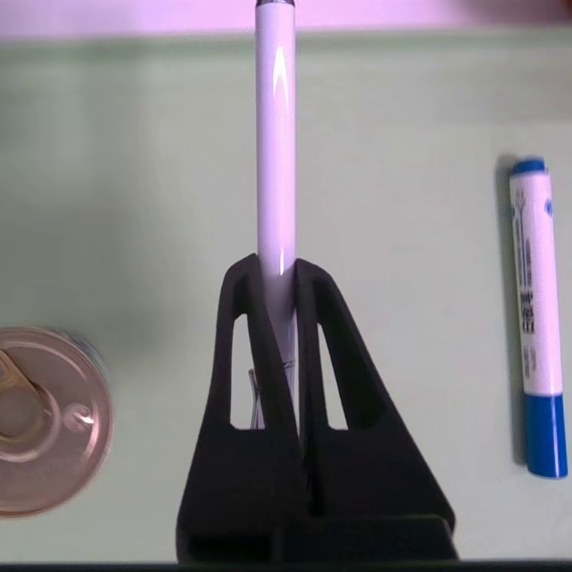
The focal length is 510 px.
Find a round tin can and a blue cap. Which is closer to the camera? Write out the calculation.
Round tin can: at (13, 403), depth ≈ 17.9 cm
Blue cap: at (543, 406), depth ≈ 23.2 cm
Depths: 17.9 < 23.2
Closer: round tin can
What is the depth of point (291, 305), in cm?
12.1
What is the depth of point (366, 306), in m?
0.235
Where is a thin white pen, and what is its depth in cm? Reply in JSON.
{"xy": [281, 173], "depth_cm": 11.4}
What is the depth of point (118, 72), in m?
0.220
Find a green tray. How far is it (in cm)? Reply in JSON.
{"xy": [37, 165], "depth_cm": 21.5}
